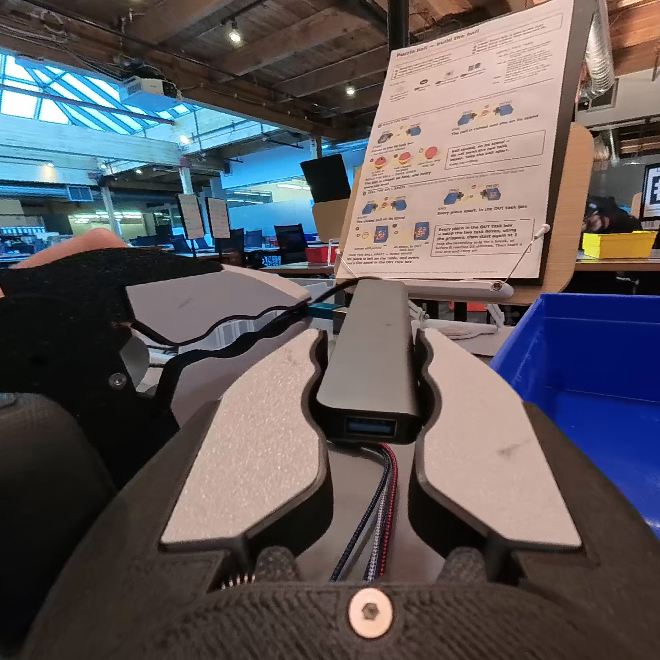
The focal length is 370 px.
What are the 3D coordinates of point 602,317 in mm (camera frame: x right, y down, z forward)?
(268, -10, 334)

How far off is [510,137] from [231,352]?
492 millimetres

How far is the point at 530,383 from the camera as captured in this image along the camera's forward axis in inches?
10.75

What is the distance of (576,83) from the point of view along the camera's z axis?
0.455m

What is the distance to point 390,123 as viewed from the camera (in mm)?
616

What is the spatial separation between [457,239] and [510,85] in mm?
232

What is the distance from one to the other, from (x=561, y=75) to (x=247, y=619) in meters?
0.639

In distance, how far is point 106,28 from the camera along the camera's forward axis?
449.0 centimetres

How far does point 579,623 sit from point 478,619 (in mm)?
14

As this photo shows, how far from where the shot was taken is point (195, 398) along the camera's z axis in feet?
0.549

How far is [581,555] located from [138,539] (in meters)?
0.074

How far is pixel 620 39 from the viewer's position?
4.813 meters

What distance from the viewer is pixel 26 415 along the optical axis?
0.215ft

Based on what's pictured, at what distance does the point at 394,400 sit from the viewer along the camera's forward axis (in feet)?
0.318

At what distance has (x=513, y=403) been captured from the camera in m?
0.087

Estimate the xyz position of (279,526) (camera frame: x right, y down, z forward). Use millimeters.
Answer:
(-9, 36, 65)

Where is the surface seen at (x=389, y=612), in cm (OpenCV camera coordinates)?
(0.8, 3.9, 4.7)
